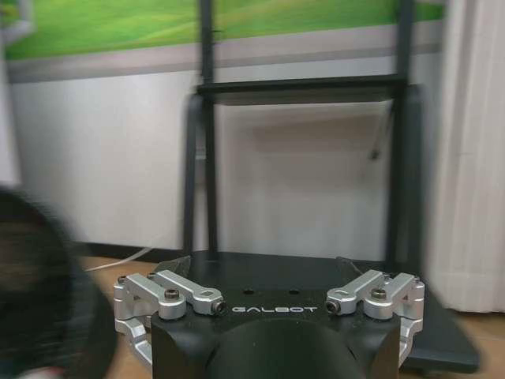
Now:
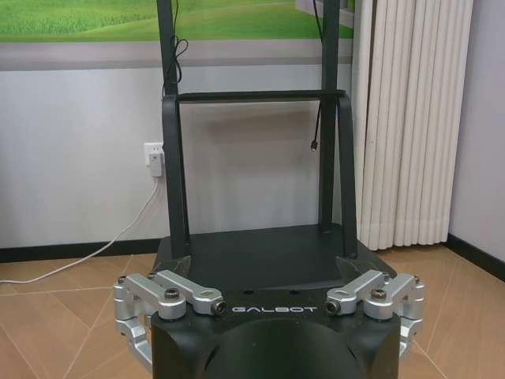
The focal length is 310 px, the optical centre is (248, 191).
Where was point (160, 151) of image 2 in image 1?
[203, 157]
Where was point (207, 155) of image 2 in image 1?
[250, 163]
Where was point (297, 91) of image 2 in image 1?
[339, 80]
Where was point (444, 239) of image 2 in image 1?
out of view
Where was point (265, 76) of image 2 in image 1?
[322, 74]
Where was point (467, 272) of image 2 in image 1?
out of view
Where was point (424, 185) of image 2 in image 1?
out of view
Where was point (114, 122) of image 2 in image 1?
[162, 126]
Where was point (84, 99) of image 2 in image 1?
[138, 103]
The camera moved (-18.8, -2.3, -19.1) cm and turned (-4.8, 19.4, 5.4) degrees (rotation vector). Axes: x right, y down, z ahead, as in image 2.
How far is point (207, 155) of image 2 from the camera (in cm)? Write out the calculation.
Same point in image 1: (250, 163)
Lens distortion: small
With the camera's turn undone = (250, 163) rotated by (4.8, -19.4, -5.4) degrees = (136, 139)
Parallax in x = 136 - 207 = -71 px
Pixels from centre = 136 - 248 = -112 px
Depth = (focal length * move right - pixels from centre * move ahead) / parallax = (310 * (-18.8) - (-112) * (-19.1)) / (-71) = (-5828 - 2139.2) / (-71) = -7967.2 / (-71) = 112.2 cm
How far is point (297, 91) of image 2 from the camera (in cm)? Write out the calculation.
Same point in image 1: (339, 80)
Lens distortion: small
With the camera's turn undone = (339, 80) rotated by (4.8, -19.4, -5.4) degrees = (221, 51)
Parallax in x = 221 - 297 = -76 px
Pixels from centre = 221 - 248 = -27 px
Depth = (focal length * move right - pixels from centre * move ahead) / parallax = (310 * (-18.8) - (-27) * (-19.1)) / (-76) = (-5828 - 515.7) / (-76) = -6343.7 / (-76) = 83.5 cm
